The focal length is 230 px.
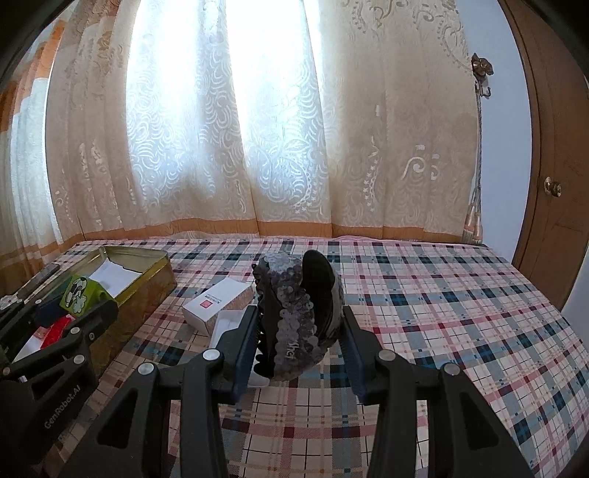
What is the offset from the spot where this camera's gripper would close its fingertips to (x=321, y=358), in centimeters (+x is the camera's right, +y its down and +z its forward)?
(1.0, 1.3, -3.1)

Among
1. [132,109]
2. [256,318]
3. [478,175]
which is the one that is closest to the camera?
[256,318]

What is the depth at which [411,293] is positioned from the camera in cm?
27.6

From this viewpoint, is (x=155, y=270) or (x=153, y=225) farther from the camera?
(x=153, y=225)

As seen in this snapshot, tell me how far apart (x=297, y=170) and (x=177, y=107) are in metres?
0.298

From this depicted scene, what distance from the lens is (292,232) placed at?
17.54 inches

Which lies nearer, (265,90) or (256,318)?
(256,318)

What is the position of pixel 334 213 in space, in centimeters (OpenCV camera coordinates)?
(7.2, -7.7, 42.8)

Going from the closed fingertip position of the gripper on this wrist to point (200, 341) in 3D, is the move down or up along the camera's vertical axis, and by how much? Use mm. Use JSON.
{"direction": "down", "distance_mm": 55}

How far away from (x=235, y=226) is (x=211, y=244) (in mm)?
62

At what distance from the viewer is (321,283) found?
0.109 m

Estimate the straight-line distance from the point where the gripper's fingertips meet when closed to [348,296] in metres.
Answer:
0.161

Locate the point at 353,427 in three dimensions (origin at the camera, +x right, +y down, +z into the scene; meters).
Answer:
(0.042, 0.129, 0.128)

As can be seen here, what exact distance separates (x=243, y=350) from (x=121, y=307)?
0.200 m

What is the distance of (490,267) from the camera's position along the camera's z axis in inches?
12.55

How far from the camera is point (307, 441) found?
120 millimetres

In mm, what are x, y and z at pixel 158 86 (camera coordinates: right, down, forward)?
(-295, -355, 313)

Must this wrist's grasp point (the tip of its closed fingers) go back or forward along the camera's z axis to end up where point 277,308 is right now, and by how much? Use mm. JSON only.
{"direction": "back", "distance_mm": 20}

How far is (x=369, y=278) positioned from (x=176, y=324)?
10.37 inches

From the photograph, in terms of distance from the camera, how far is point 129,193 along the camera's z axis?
0.410 m

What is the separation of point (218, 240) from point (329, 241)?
22.4cm

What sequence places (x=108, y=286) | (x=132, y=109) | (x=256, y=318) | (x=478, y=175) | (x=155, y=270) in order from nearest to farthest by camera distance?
(x=256, y=318)
(x=155, y=270)
(x=108, y=286)
(x=132, y=109)
(x=478, y=175)

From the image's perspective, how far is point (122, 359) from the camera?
167 mm

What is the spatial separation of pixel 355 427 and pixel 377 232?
0.368 metres

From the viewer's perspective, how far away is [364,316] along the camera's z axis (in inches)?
9.51

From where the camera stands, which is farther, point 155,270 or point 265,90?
point 265,90

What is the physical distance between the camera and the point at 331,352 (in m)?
0.199
